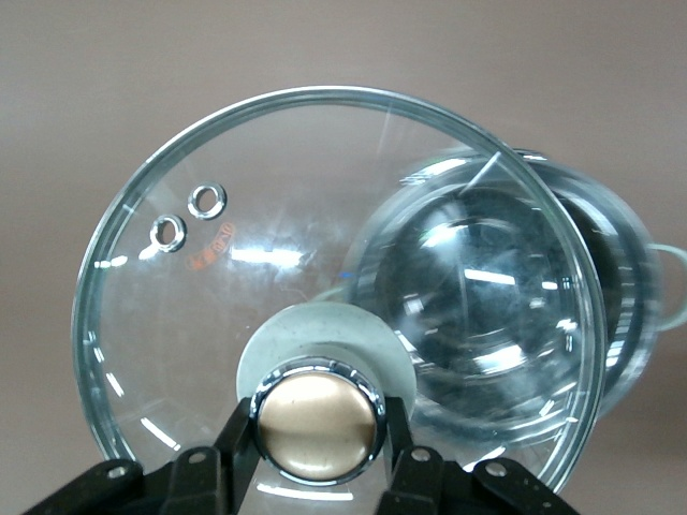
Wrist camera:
Tell me how far into the scene point [644, 284] sits, measured from the camera. Tell me briefly.
Answer: Its depth is about 13.6 in.
Is point [579, 291] nearer than 10 in to the camera or not? Write 1 for yes and 0 for no.
Answer: 1
What depth does the camera see point [370, 480] at? Tell me briefly.
Answer: The depth is 8.6 in.
If I'm looking through this camera, how far away is point [56, 465]? Tell me briefly.
Answer: Somewhere near 22.2 in.
Compute the depth of point [424, 260] in camera coordinates. Tell me briefly.
Answer: I'd estimate 9.0 in.
quick q: point [497, 190] under 4 in from the cam? Write 1 for yes and 0 for no.
Answer: 0
What depth does the camera see point [585, 259] at? Tell me briefly.
Answer: Estimated at 7.4 in.
need distance point [585, 259] to point [424, 260]
Tell me briefly.
Answer: Somewhere around 3.0 in.
